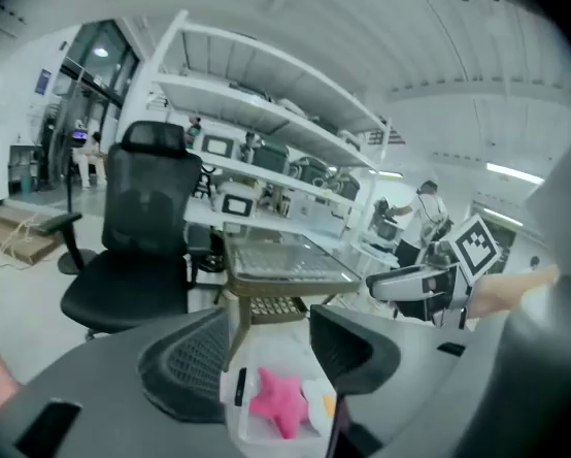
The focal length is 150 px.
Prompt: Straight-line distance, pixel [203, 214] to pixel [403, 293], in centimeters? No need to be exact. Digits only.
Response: 108

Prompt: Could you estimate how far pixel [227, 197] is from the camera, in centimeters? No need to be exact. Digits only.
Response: 103

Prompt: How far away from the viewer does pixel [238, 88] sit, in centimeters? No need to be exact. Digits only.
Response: 85

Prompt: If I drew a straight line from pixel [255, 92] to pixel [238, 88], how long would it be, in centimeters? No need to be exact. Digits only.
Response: 12

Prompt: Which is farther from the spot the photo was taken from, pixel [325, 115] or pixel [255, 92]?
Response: pixel [325, 115]

